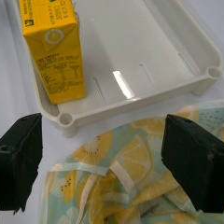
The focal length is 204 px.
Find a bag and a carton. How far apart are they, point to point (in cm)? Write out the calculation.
Bag: at (137, 158), depth ≈ 14.5 cm
Carton: at (55, 51), depth ≈ 16.7 cm
Gap in the image plane ≈ 10.3 cm
Depth gap = 16.7 - 14.5 = 2.2 cm
Total distance = sqrt(gap in the image plane^2 + depth gap^2) = sqrt(10.3^2 + 2.2^2) = 10.5 cm
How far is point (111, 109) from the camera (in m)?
0.200
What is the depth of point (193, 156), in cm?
7.5
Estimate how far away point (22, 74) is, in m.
0.268
